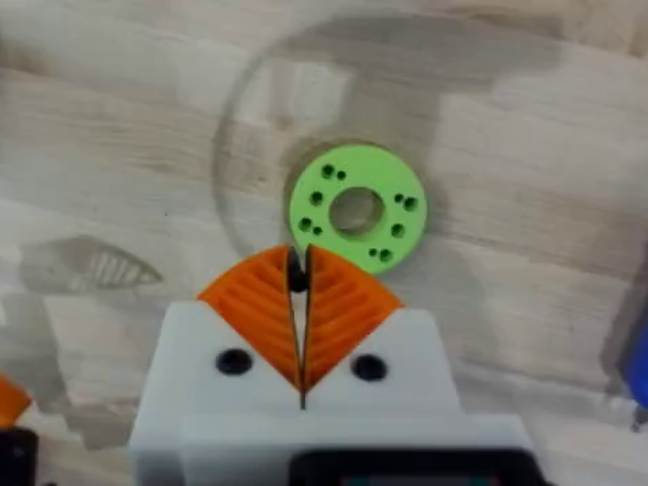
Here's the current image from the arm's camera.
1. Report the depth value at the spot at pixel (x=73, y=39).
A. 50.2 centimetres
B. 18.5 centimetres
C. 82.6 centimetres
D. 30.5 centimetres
D
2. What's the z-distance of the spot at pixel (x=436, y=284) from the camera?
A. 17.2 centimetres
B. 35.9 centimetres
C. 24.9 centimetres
B
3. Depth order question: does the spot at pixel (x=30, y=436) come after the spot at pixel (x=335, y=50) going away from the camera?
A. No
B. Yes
B
